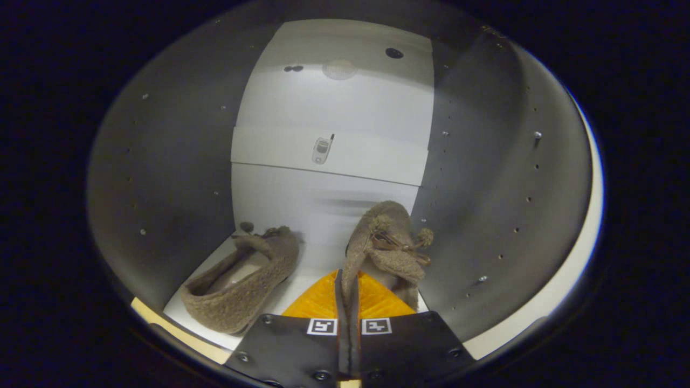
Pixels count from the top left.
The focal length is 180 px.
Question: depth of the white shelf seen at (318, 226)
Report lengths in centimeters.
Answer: about 34.0 centimeters

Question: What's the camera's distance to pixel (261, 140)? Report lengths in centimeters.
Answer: about 26.2 centimeters

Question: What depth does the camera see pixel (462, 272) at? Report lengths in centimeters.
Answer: about 16.7 centimeters

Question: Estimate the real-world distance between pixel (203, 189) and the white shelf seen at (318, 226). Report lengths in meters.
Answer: about 0.230 meters

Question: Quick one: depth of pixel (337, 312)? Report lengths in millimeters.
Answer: about 81 millimeters

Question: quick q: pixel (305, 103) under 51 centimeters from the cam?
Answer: yep

